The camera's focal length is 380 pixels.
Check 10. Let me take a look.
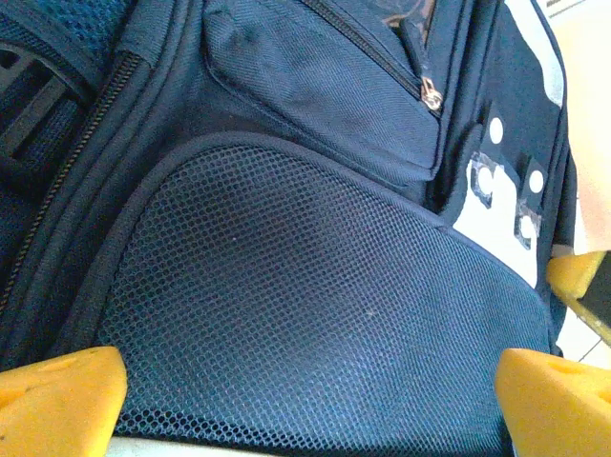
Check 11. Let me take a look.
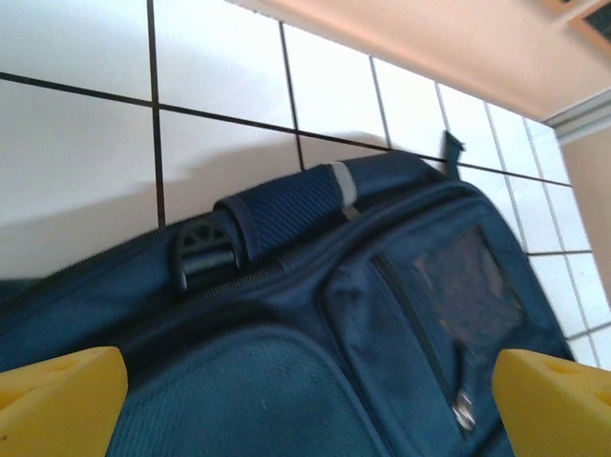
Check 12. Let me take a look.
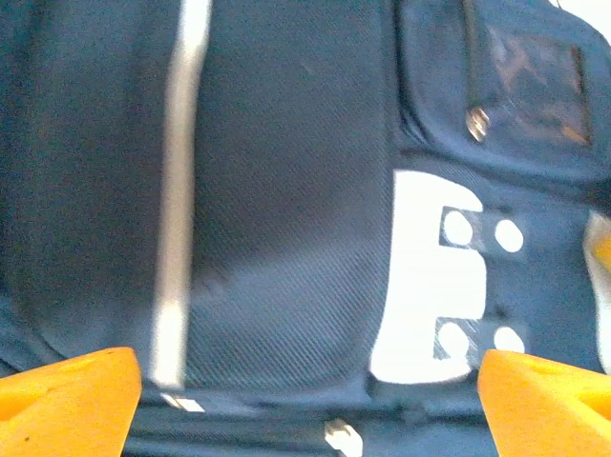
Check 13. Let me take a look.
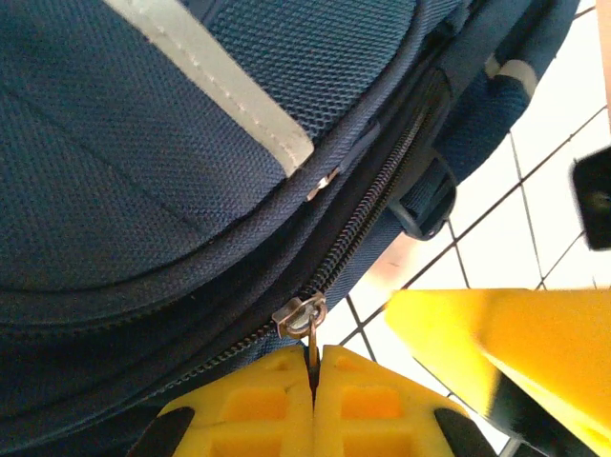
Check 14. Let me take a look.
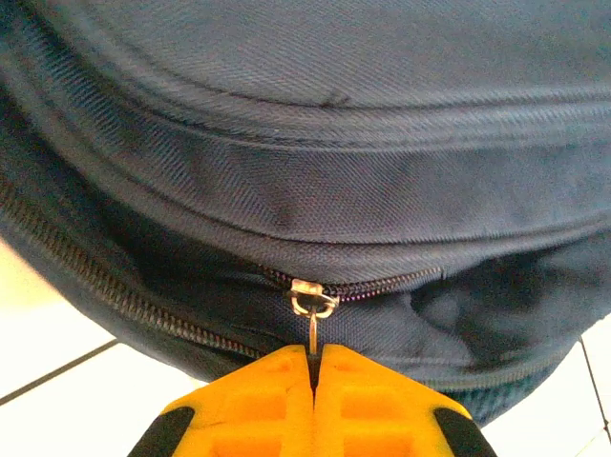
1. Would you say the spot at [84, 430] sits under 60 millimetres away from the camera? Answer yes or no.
no
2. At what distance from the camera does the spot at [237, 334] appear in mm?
102 millimetres
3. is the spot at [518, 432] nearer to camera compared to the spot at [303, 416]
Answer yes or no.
no
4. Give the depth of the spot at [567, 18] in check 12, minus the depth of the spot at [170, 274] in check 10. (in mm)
151 millimetres
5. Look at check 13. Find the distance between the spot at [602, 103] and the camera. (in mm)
396 millimetres
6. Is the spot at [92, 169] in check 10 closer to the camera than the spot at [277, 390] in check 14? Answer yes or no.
no
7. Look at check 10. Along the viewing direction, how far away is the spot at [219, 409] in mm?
107 millimetres
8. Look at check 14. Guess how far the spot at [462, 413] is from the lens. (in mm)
63 millimetres
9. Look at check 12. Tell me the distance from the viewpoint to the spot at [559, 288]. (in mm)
223 millimetres
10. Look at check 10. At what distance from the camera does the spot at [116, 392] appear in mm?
91 millimetres
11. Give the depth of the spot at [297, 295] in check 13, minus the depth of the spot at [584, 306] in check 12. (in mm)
-140 millimetres
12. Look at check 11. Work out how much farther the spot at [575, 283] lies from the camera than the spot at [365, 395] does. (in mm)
301 millimetres
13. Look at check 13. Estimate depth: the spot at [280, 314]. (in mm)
86 millimetres
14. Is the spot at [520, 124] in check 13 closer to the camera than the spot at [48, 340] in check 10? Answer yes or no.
no
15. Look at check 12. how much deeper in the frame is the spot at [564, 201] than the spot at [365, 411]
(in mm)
40 millimetres
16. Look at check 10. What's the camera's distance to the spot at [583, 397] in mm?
68 millimetres
